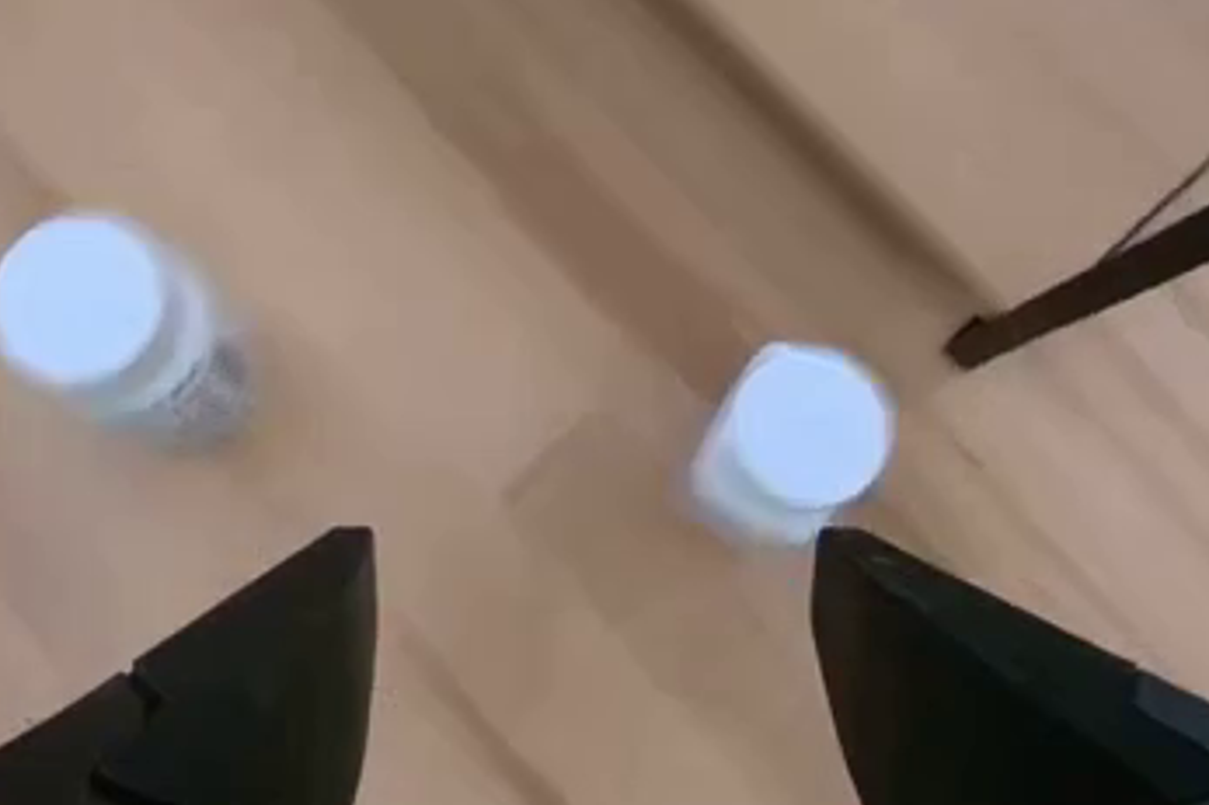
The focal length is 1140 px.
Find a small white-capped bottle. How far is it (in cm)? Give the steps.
Position in the image: (109, 329)
Opposite edges: (84, 412), (170, 253)
Apparent size = √((170 - 84)² + (412 - 253)²) = 181 px
Real size ≈ 4.5 cm
Depth = focal length × real size / apparent size = 1140 × 4.5 / 181 = 28.3 cm
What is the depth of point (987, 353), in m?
0.34
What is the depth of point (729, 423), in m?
0.28
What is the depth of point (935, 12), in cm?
33.6
